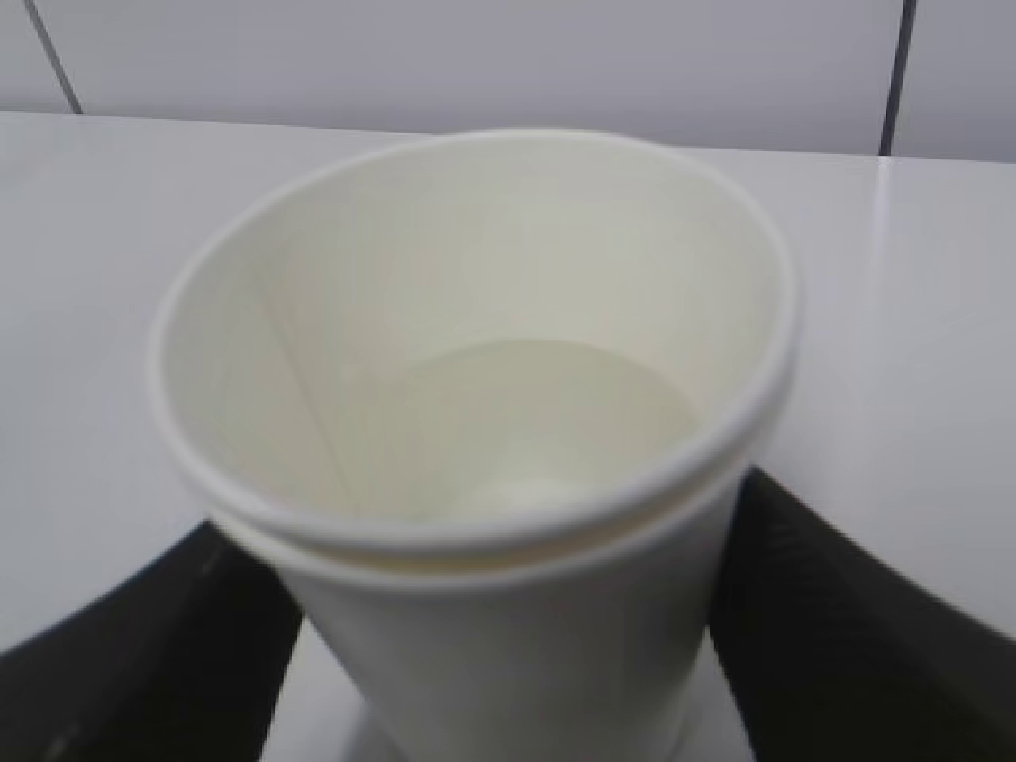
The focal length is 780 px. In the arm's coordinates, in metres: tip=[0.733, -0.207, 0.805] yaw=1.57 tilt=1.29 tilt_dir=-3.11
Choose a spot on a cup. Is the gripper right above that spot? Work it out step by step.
Cup: pixel (478, 399)
Going straight down, the gripper lands at: (524, 649)
Gap right in the picture: about -0.004 m
Gap up in the picture: about 0.022 m
Picture right, in the arm's axes = (cos(yaw), sin(yaw)) = (cos(1.57), sin(1.57)) = (0.001, 1.000)
Picture up, in the arm's axes = (-sin(yaw), cos(yaw)) = (-1.000, 0.001)
Move = gap right * picture right + gap up * picture up = -0.004 * (0.001, 1.000) + 0.022 * (-1.000, 0.001) = (-0.022, -0.004) m
Goal = tip + move = (0.733, -0.207) + (-0.022, -0.004) = (0.711, -0.211) m
Distance to move = sqrt((-0.022)^2 + (-0.004)^2) = 0.022 m
Lined up (within 0.02 m)? 0.022 >= 0.02, so no
